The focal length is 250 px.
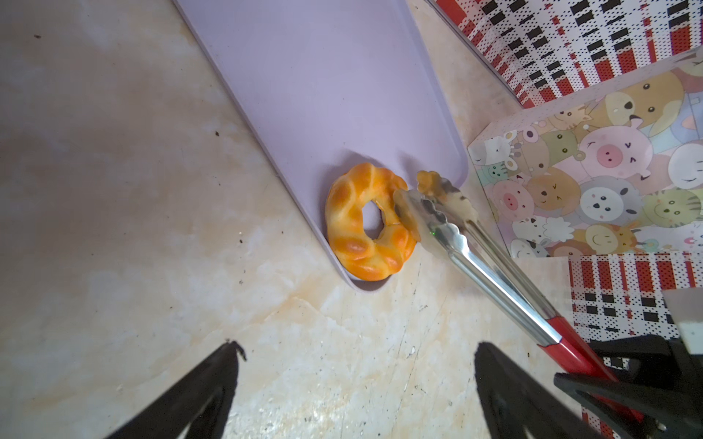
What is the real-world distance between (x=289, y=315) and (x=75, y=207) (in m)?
0.140

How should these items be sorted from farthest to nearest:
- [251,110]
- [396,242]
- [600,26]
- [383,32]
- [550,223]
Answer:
[600,26]
[550,223]
[383,32]
[396,242]
[251,110]

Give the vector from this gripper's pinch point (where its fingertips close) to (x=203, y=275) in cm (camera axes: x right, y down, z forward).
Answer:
(-10.1, -1.4, 6.9)

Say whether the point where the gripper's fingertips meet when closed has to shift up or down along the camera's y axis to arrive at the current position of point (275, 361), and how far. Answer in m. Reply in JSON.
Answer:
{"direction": "down", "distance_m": 0.051}

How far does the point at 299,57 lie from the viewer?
227mm

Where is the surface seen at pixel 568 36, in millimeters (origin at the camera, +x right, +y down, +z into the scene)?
(412, -329, 477)

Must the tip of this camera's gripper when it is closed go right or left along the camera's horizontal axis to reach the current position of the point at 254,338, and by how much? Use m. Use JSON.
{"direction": "left", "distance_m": 0.073}

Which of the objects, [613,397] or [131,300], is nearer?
[131,300]

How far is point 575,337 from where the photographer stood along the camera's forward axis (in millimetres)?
222

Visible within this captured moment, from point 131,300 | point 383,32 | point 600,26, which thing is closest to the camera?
point 131,300

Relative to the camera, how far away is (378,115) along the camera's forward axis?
0.280 meters

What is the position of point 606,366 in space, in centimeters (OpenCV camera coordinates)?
(22.9, 12.8, 22.5)

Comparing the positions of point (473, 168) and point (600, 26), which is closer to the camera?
point (473, 168)

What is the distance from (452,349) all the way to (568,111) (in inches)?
11.93

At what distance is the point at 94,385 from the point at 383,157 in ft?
0.874

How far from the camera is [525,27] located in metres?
0.473

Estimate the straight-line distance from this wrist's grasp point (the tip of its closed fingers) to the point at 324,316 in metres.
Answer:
0.125

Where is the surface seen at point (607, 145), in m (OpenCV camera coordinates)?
(0.285, -0.076, 0.279)

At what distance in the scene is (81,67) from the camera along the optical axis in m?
0.140

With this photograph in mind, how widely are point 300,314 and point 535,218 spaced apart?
373mm

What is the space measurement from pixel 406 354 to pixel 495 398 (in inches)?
8.00

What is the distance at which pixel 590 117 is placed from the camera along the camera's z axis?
0.278 m

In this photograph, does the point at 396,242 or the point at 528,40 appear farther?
the point at 528,40

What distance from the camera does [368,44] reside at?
0.284 m

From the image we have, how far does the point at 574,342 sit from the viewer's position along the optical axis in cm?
22.1

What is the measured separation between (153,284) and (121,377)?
4.7cm

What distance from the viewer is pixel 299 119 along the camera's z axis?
0.219 metres
